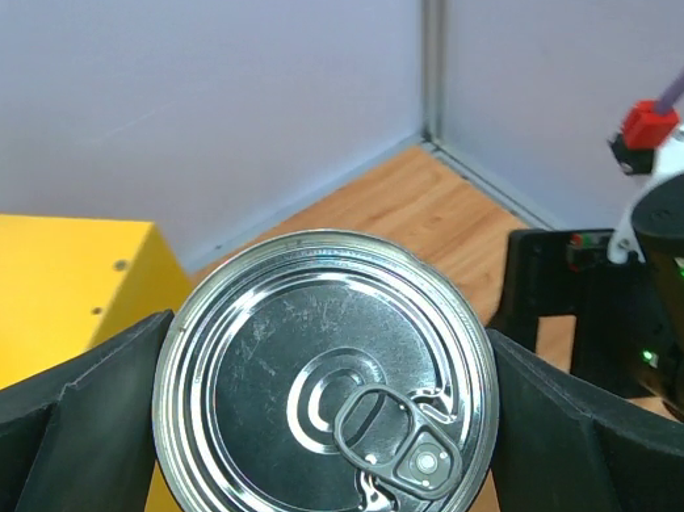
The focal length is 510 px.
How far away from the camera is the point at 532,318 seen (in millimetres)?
294

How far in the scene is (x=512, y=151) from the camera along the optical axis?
78.0 cm

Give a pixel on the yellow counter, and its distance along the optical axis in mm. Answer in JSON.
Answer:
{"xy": [21, 277], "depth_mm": 312}

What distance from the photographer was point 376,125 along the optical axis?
0.844m

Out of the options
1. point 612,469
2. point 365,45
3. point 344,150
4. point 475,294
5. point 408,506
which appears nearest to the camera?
point 612,469

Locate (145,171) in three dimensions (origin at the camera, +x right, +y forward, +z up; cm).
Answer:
(-25.2, 65.2, 10.8)

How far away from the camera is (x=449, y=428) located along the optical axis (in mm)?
113

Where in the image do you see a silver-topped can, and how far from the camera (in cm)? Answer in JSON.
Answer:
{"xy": [271, 369], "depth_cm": 11.7}

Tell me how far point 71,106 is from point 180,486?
559 millimetres

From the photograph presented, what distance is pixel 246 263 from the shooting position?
0.407ft

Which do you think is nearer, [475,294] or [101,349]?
[101,349]

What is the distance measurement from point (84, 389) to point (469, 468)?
0.264 ft

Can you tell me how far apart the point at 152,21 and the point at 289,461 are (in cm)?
56.6

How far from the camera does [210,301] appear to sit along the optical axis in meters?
0.121

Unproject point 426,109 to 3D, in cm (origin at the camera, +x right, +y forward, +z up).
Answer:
(14.2, 87.8, 24.8)

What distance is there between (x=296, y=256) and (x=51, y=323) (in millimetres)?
226

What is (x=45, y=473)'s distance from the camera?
7.4 centimetres

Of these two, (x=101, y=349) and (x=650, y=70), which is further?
(x=650, y=70)

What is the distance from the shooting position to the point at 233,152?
714mm
